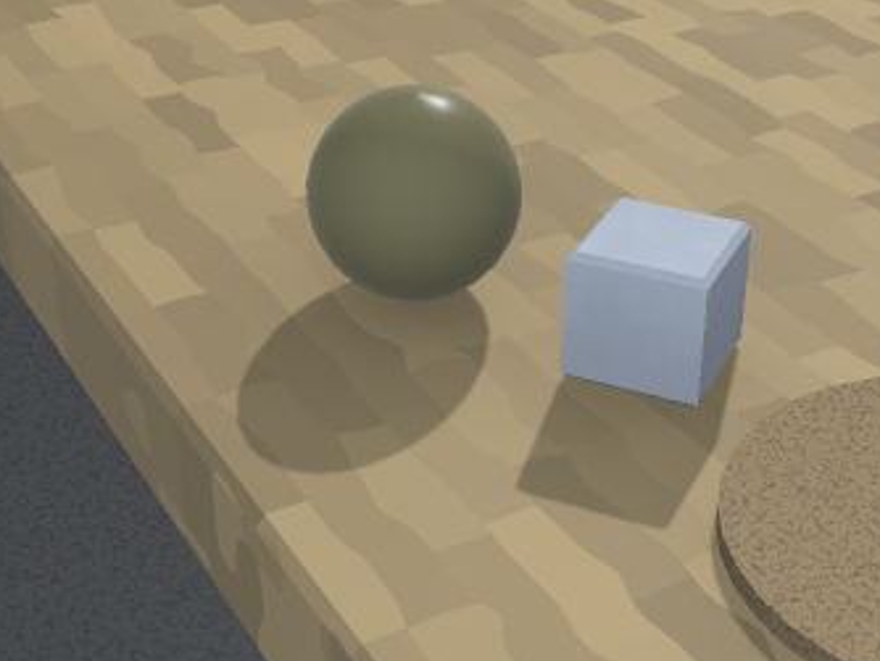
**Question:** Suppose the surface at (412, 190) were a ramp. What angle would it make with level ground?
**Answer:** About 63°

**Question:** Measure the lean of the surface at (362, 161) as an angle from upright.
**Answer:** About 39°

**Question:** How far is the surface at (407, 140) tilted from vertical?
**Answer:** About 54°

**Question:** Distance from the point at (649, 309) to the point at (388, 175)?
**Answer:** About 2.0 inches

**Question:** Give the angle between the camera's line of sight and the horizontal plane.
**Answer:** About 31°

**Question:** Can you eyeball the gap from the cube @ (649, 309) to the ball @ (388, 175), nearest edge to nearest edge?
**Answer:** About 0.7 inches

